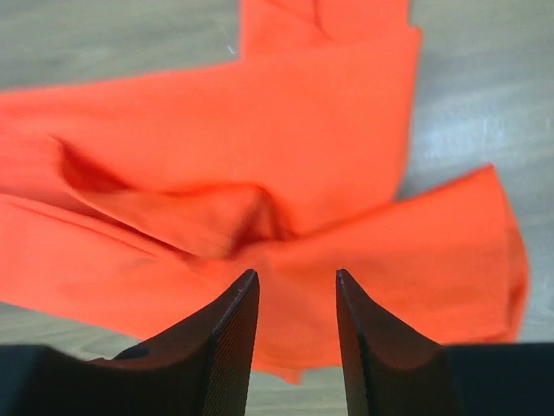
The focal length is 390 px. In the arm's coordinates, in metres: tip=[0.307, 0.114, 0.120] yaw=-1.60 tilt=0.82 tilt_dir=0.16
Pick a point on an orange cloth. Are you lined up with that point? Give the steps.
Orange cloth: at (142, 188)
Where the gripper would land, going straight down: (330, 250)
Offset right in the picture ≈ -0.126 m
Offset up in the picture ≈ 0.039 m
Picture right, in the arm's axes = (cos(yaw), sin(yaw)) = (cos(-1.60), sin(-1.60)) = (-0.029, -1.000)
Picture up, in the arm's axes = (-sin(yaw), cos(yaw)) = (1.000, -0.029)
Move = offset right × picture right + offset up × picture up = -0.126 × (-0.029, -1.000) + 0.039 × (1.000, -0.029) = (0.043, 0.125) m
New position = tip + move = (0.307, 0.114) + (0.043, 0.125) = (0.350, 0.239) m
Distance to move = √(0.043² + 0.125²) = 0.132 m
Lined up (within 0.02 m)? 0.132 ≥ 0.02, so no
